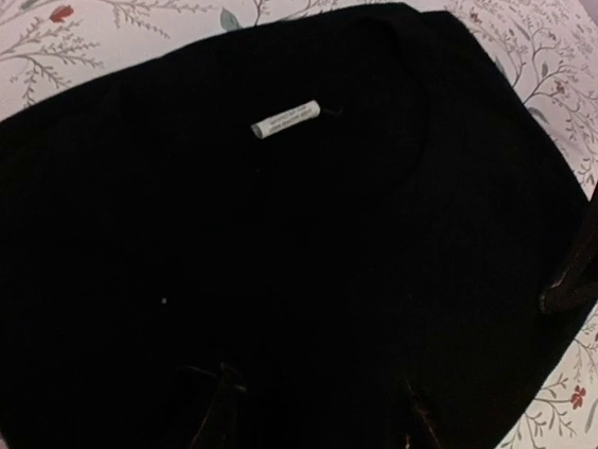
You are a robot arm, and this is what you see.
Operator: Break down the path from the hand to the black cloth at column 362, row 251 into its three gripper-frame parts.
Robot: right: 1.9 cm, then up: 0.9 cm, then forward: 6.2 cm
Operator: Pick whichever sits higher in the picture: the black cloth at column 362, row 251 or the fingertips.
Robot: the black cloth at column 362, row 251
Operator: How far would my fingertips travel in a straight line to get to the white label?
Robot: 11.5 cm
